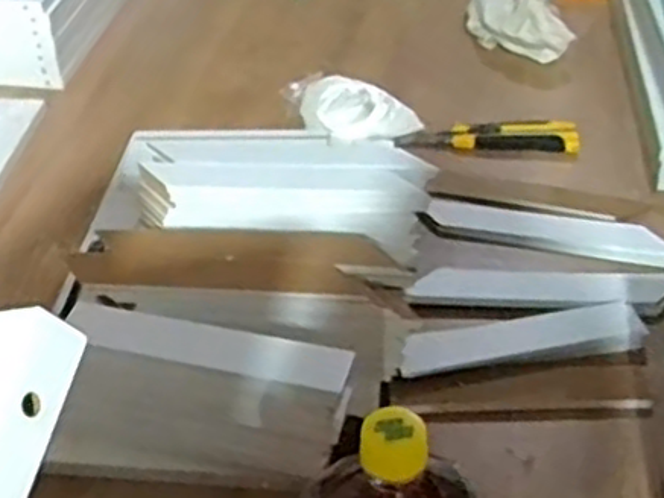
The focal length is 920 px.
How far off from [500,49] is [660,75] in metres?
0.229

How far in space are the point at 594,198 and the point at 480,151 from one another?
0.125 metres

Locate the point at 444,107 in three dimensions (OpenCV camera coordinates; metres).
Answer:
(0.126, -0.160, 1.040)

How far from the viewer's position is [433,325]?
2.410 feet

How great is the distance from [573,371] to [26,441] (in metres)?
0.579

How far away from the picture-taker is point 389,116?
958 mm

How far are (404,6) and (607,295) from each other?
1.941 ft

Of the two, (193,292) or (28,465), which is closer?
(28,465)

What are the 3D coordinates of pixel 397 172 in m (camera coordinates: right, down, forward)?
(0.055, -0.064, 0.775)

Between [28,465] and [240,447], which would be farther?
[240,447]

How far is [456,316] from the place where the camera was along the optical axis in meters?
0.747

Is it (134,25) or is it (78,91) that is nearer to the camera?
(78,91)

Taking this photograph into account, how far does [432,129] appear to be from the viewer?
1002 millimetres

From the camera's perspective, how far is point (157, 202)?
31.01 inches

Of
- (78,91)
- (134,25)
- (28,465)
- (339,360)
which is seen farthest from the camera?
(134,25)

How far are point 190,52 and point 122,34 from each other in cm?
12.6

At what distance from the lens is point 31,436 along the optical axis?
19.0 centimetres

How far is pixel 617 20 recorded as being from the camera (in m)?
1.130

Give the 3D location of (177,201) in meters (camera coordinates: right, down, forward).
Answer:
(-0.131, -0.040, 0.771)

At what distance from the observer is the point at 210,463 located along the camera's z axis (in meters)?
0.623

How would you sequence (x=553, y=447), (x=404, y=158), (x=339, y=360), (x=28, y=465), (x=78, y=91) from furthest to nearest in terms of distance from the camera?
1. (x=78, y=91)
2. (x=404, y=158)
3. (x=553, y=447)
4. (x=339, y=360)
5. (x=28, y=465)

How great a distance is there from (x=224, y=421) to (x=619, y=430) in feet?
0.944

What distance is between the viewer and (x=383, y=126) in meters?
0.953
